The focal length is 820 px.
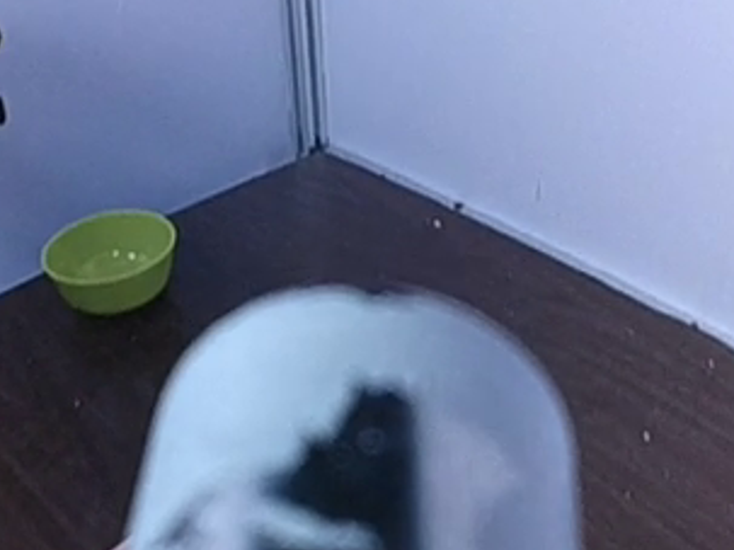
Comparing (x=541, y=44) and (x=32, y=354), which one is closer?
(x=32, y=354)

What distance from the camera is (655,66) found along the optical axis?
0.602 metres

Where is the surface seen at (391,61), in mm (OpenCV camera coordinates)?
(26, -217, 820)

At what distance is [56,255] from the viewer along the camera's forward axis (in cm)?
66.2

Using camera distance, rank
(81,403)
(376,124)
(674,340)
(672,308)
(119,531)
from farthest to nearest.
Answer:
1. (376,124)
2. (672,308)
3. (674,340)
4. (81,403)
5. (119,531)

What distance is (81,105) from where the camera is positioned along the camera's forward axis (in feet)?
2.433

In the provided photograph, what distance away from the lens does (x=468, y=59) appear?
74.2 cm

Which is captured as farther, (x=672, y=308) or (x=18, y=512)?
(x=672, y=308)

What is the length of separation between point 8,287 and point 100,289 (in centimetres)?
20.0

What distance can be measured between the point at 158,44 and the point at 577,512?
1.914 ft

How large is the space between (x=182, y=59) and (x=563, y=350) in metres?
0.472

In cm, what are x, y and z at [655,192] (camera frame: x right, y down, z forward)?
(23.5, -7.0, 64.4)

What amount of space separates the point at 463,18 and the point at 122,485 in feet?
1.635

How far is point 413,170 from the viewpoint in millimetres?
866

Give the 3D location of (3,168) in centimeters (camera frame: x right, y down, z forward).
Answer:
(-33.5, -10.5, 70.9)

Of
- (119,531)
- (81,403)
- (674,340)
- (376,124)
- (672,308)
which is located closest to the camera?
(119,531)

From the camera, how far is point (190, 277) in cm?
70.3

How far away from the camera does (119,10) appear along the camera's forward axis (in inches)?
28.90

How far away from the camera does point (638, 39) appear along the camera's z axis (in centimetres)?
60.4

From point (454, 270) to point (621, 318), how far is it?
14.9cm

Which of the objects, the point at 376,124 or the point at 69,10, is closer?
the point at 69,10

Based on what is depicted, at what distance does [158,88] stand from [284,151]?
18.9 cm

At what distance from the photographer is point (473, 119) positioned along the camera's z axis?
765mm
